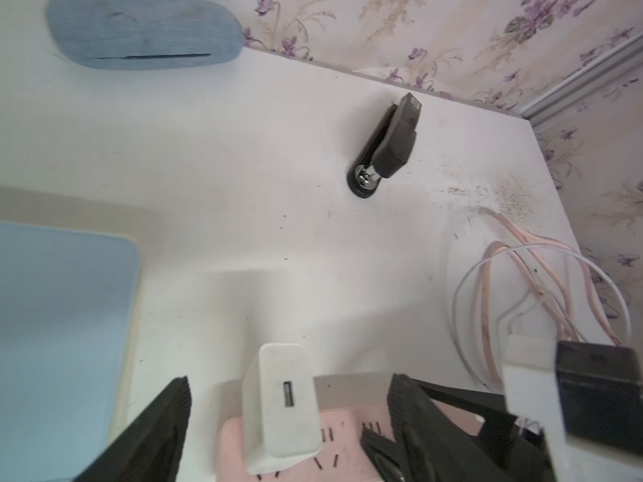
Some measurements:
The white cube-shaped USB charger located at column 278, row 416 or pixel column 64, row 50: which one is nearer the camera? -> white cube-shaped USB charger located at column 278, row 416
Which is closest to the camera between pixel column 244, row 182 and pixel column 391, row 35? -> pixel column 244, row 182
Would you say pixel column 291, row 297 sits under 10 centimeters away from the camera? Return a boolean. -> false
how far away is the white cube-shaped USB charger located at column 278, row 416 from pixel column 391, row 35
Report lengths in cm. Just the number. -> 43.1
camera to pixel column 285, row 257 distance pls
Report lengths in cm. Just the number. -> 25.1
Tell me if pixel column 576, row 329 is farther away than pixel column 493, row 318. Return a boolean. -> true
